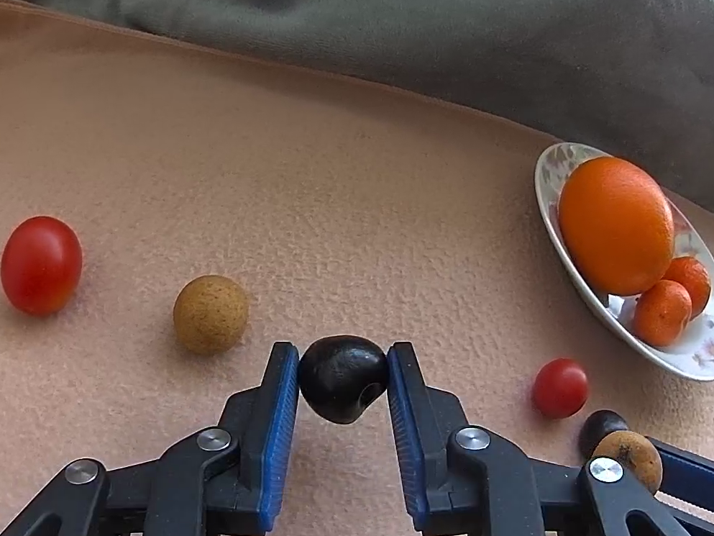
(1) Which border of the frame, right or left, lies nearest the tomato @ (41, 264)?
(A) right (B) left
Solution: B
(2) Which half of a mirrored copy of this photo contains the longan, right or left?
(A) left (B) right
Solution: B
(3) If this photo were printed across a two-page spread, which page would the tomato @ (41, 264) be on, right or left?
(A) right (B) left
Solution: B
(4) If the arm picks up the dark plum and sets it down on the longan, is its sideways motion in the image rightward?
(A) yes (B) no
Solution: B
